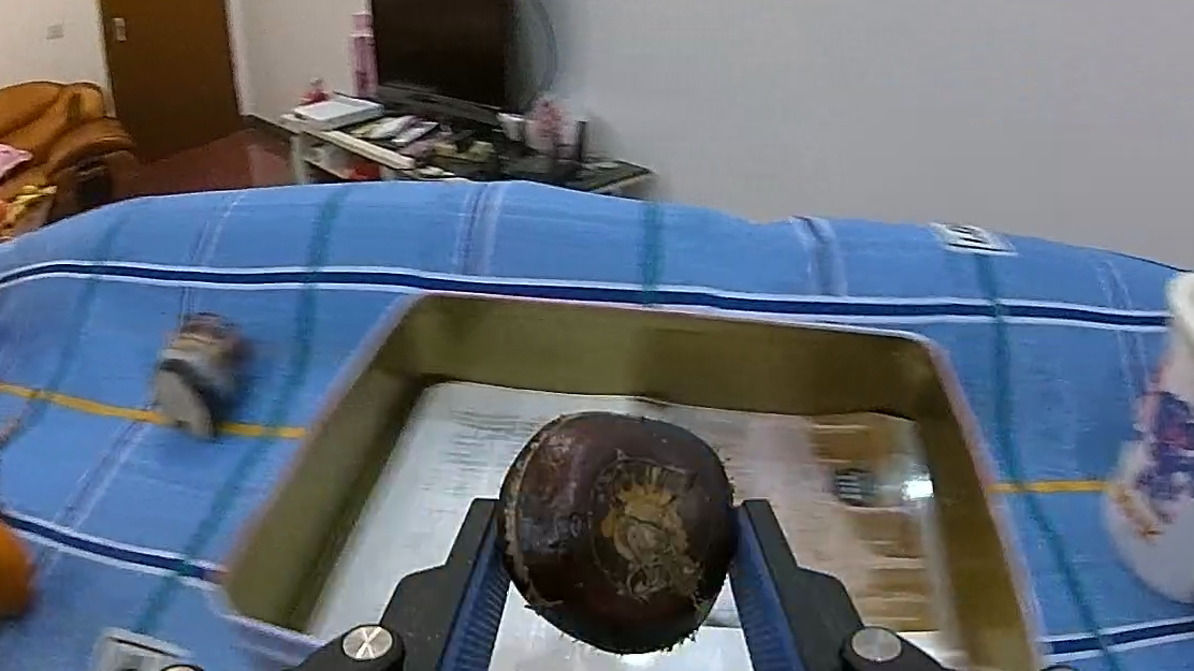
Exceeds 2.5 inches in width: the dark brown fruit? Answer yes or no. no
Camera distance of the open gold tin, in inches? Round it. 9 inches
